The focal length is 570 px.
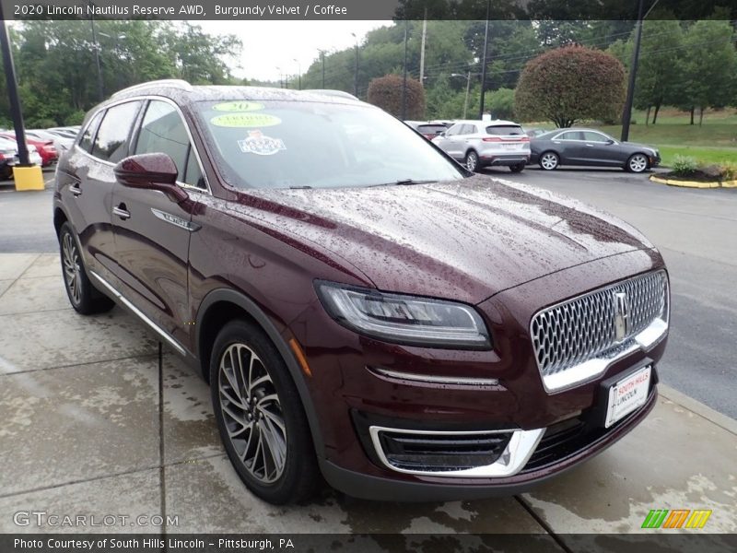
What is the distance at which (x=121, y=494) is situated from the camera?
95.7 inches

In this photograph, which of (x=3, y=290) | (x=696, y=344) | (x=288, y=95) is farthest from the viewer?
(x=3, y=290)

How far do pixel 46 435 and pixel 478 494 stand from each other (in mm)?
2228

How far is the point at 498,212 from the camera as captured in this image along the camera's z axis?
8.36ft

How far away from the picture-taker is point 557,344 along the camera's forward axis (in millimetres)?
1919

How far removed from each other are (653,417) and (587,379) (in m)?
1.52

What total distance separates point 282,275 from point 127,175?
1.15m

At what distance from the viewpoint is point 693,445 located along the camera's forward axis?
2898mm

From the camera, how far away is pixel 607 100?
27.4 meters

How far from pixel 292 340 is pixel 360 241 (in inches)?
16.8

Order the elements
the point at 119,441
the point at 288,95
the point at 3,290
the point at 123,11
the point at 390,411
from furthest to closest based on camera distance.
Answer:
the point at 123,11
the point at 3,290
the point at 288,95
the point at 119,441
the point at 390,411

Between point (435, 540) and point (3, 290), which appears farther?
point (3, 290)

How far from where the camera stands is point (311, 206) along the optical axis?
2.39 meters

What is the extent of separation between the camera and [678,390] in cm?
352

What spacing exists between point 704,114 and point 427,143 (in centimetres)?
6574

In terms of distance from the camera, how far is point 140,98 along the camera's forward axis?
3586 millimetres

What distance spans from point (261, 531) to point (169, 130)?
209cm

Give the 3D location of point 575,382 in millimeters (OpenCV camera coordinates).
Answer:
(704, 359, 1933)

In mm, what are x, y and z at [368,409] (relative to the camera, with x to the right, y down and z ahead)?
(1, 428, 1824)

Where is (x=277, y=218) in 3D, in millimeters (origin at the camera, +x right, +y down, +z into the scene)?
(-362, -230, 2264)

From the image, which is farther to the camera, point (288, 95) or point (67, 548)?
point (288, 95)

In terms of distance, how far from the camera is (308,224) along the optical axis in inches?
86.7
